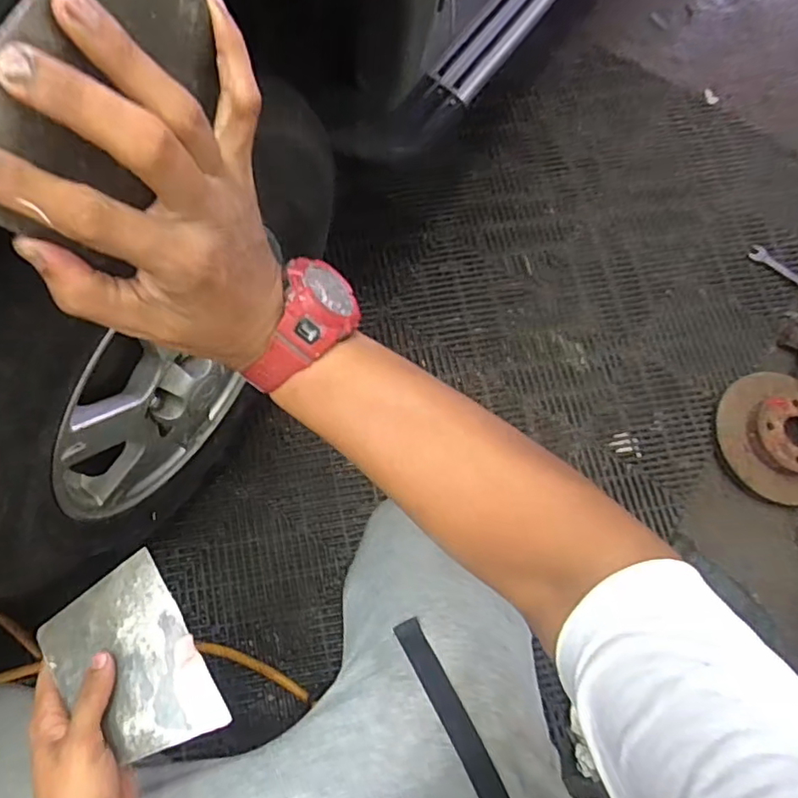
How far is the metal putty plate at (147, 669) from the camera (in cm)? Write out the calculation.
Edges: (97, 581), (177, 746)
Real size ≈ 13.8 cm
Apparent size = √((177 - 97)² + (746 - 581)²) = 183 px
Focal length ≈ 590 px
Depth = focal length · real size / apparent size = 590 · 13.8 / 183 = 44.5 cm
